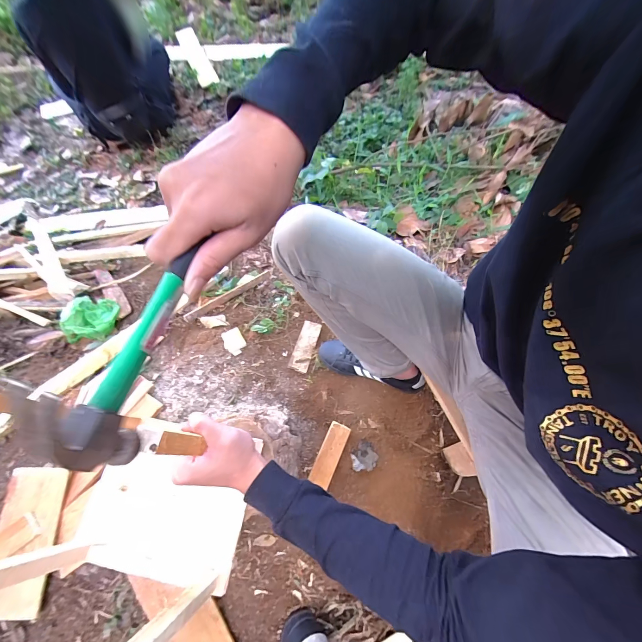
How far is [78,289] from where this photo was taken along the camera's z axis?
3.311ft

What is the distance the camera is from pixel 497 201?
43.74 inches

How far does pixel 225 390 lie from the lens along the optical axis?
72.3cm

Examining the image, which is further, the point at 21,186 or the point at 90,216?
the point at 21,186

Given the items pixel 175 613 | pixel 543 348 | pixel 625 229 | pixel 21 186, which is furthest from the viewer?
pixel 21 186

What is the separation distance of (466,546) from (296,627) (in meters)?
0.39

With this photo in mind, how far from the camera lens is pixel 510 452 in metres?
0.44

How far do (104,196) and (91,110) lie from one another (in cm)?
46.9

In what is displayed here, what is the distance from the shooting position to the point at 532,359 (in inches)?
11.20

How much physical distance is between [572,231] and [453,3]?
0.670 ft

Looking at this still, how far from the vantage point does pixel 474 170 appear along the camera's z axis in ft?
4.15

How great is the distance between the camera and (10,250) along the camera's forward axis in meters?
1.08

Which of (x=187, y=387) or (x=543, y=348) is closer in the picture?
(x=543, y=348)

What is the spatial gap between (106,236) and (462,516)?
5.482 ft

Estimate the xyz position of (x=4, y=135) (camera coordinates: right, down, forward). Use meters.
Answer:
(-1.987, -1.167, 1.871)

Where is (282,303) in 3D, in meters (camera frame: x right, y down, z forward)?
(-0.122, -0.056, 0.950)

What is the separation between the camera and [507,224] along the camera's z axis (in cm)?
109.0

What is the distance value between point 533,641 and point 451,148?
1.50 meters

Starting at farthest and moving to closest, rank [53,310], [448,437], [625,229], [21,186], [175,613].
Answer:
[21,186]
[53,310]
[448,437]
[175,613]
[625,229]

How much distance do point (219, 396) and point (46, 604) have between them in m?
0.46

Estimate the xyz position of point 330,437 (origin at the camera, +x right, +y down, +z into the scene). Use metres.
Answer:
(0.022, 0.267, 0.682)

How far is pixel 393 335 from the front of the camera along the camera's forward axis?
516mm

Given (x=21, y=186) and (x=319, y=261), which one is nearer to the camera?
(x=319, y=261)
